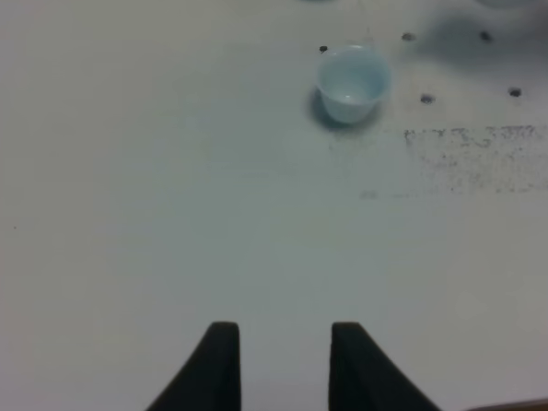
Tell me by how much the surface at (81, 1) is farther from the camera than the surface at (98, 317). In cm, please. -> It's 15.0 centimeters farther away.
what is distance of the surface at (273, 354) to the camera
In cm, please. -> 33.5 centimeters from the camera.
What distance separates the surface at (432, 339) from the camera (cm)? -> Somewhere near 34.1 centimeters.
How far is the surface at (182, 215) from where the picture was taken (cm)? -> Roughly 38.4 centimeters.
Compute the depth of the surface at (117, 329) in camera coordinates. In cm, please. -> Maybe 34.1 centimeters.
